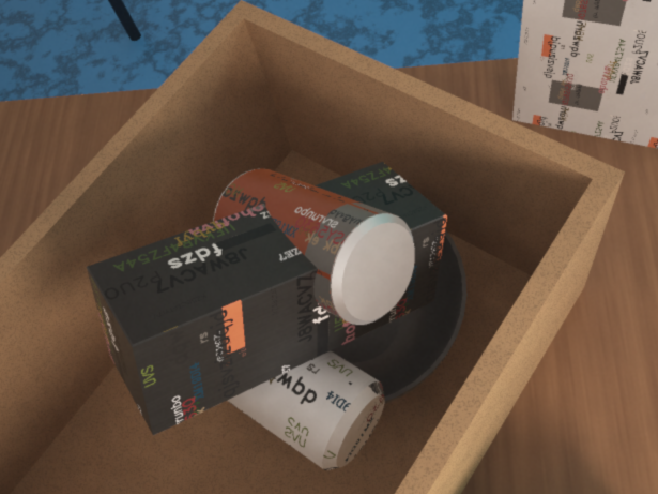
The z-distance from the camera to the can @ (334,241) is 395 millimetres.
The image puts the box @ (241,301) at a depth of 381 millimetres.
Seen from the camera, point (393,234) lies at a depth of 409 millimetres.
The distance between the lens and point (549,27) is 544 millimetres.
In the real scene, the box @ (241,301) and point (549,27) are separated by 329 millimetres, point to point.
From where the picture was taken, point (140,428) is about 581 millimetres away.
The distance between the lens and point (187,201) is 584 millimetres.
